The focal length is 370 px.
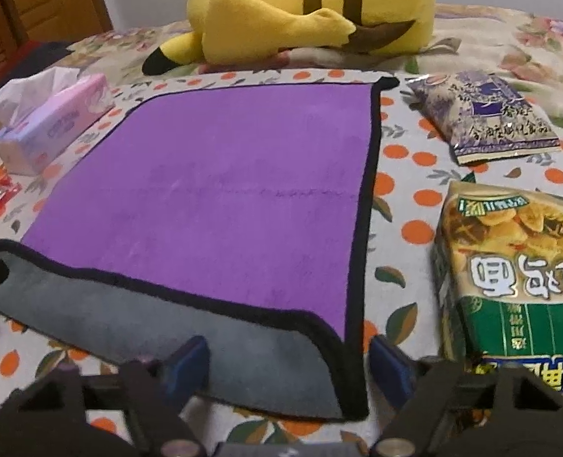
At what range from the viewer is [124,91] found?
0.492m

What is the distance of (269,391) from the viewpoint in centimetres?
14.1

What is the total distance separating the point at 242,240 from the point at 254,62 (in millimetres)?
364

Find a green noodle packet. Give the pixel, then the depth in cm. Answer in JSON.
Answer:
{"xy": [555, 288], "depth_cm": 12.7}

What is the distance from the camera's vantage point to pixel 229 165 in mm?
284

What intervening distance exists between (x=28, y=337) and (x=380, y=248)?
0.235m

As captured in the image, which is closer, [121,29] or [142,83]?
[142,83]

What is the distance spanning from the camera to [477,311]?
0.424ft

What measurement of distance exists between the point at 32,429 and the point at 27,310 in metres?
0.186

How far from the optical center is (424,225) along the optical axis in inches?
8.35

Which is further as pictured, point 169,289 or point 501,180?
point 501,180

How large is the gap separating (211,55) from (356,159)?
1.084 ft

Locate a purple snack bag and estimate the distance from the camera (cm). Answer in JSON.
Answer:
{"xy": [486, 116], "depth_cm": 25.7}

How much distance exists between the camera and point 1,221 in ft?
0.996

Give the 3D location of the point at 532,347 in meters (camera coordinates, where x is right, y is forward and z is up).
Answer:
(0.098, 0.113, -0.045)

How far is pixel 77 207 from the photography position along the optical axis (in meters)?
0.278

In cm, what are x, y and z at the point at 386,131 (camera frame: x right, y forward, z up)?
(8.9, 29.7, 8.5)

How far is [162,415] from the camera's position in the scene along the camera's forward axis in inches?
2.55
